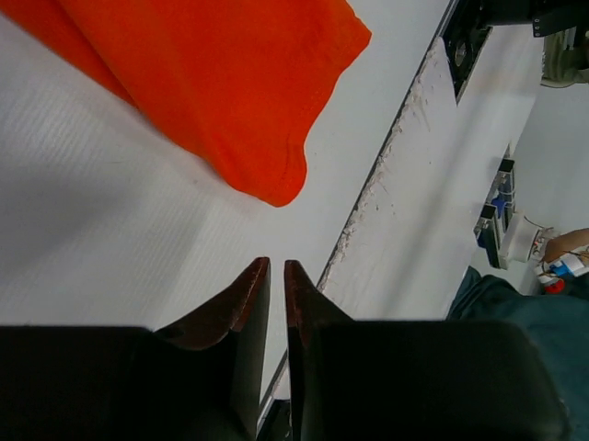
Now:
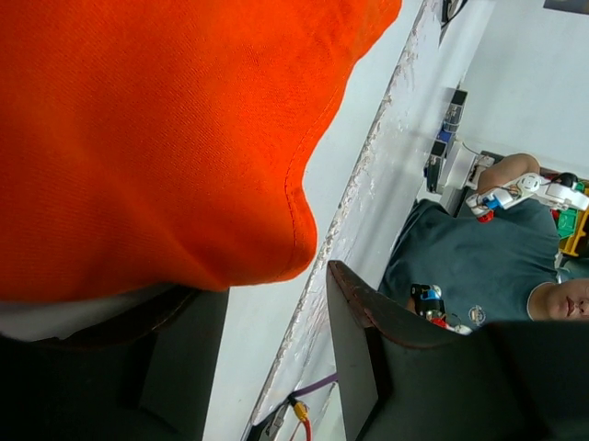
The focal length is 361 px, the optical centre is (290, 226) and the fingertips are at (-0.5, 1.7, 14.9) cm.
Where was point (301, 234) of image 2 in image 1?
[292, 172]
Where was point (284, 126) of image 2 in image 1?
[285, 96]
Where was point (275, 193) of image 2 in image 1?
[277, 138]
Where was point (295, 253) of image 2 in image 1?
[284, 182]
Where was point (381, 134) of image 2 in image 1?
[395, 157]
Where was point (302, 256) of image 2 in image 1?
[290, 185]
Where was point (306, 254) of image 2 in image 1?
[293, 185]
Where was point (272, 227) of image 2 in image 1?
[270, 155]
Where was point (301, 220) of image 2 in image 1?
[295, 163]
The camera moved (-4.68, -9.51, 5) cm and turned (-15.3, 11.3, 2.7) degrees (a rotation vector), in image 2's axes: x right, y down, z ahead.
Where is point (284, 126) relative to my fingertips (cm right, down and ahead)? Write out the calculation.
Match in image 1: (285, 96)
Lens distortion: small
Without the rotation = (285, 96) rotated by (15.3, -11.3, -2.7) degrees = (196, -31)
Disparity in y = -31 - 126 = -157 px
Pixels from centre = -31 - 226 = -257 px
Depth = (focal length · move down - pixels from centre · move ahead) / disparity = (361 · (-9.51) - (-257) · 5) / (-157) = (-3433.11 - (-1285)) / (-157) = -2148.11 / (-157) = 13.7 cm
Right of the camera = (x - centre x) · depth / focal length = (284 - 290) · 13.7 / 361 = -0.2 cm
Down from the camera = (y - centre y) · depth / focal length = (126 - 226) · 13.7 / 361 = -3.8 cm
From the fingertips = (right, down, depth) - fingertips = (-0.2, -3.8, 13.7) - (-0.5, 1.7, 14.9) = (0.3, -5.5, -1.2) cm
Is that point where the fingertips would close? no
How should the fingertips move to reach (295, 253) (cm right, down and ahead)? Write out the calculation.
Match in image 1: (284, 182)
Lens distortion: small
Without the rotation = (284, 182) rotated by (15.3, -11.3, -2.7) degrees = (203, 78)
Disparity in y = 78 - 253 = -175 px
Pixels from centre = 78 - 226 = -148 px
Depth = (focal length · move down - pixels from centre · move ahead) / disparity = (361 · (-9.51) - (-148) · 5) / (-175) = (-3433.11 - (-740)) / (-175) = -2693.11 / (-175) = 15.4 cm
Right of the camera = (x - centre x) · depth / focal length = (295 - 290) · 15.4 / 361 = 0.2 cm
Down from the camera = (y - centre y) · depth / focal length = (253 - 226) · 15.4 / 361 = 1.2 cm
From the fingertips = (right, down, depth) - fingertips = (0.2, 1.2, 15.4) - (-0.5, 1.7, 14.9) = (0.7, -0.5, 0.5) cm
Is that point where the fingertips would close? maybe
